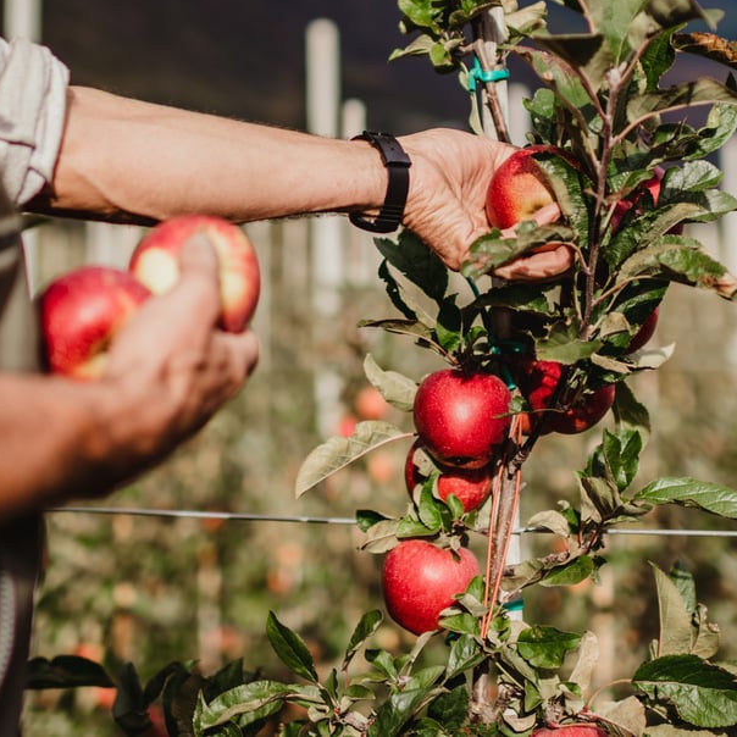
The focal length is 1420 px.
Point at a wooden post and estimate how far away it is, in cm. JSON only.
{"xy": [325, 225], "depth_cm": 353.4}
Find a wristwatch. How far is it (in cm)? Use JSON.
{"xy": [393, 187], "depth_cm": 104.0}
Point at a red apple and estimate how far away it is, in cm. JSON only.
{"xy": [227, 250], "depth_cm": 80.1}
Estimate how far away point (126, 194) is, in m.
0.975
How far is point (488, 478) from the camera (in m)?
1.042
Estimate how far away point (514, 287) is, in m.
0.945
